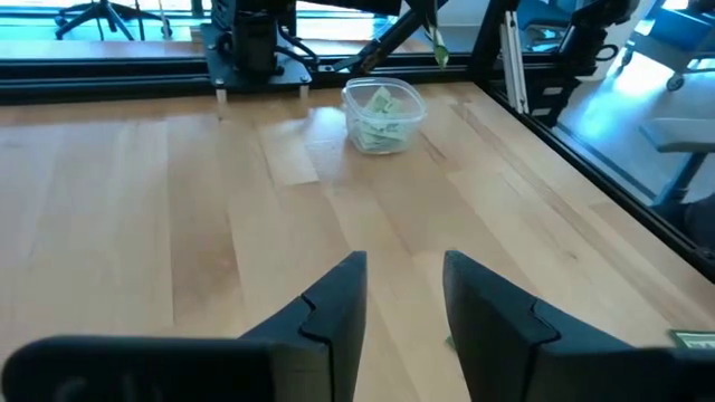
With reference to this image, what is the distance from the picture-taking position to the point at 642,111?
2769 millimetres

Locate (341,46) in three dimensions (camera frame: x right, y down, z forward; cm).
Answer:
(-3.1, -25.5, 57.9)

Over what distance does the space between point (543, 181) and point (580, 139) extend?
2349mm

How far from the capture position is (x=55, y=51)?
44.0 centimetres

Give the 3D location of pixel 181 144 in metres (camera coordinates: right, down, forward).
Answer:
(-0.190, -0.064, 0.381)

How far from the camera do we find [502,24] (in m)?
0.548

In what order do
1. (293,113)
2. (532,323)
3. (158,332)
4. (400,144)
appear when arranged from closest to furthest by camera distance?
(532,323) < (158,332) < (400,144) < (293,113)

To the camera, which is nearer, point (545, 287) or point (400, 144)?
point (545, 287)

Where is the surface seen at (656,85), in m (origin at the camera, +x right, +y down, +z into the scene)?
(2.641, -1.068, 3.199)

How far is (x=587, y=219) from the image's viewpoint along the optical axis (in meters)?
0.387

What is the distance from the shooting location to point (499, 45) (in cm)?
57.1

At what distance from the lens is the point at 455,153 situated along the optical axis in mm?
445

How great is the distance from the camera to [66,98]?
40.2 centimetres

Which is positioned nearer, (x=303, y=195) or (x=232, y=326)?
(x=232, y=326)

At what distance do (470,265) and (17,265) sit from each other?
322 millimetres

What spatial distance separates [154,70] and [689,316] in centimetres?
61.9

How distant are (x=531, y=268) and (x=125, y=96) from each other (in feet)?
1.571

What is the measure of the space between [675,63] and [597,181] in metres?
3.609

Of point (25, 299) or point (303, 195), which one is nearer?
point (25, 299)

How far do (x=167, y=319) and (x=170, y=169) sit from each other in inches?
6.51

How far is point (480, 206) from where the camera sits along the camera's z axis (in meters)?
0.380

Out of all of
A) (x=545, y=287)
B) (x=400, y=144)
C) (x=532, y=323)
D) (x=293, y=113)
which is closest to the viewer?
(x=532, y=323)

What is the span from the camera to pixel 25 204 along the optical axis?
296mm
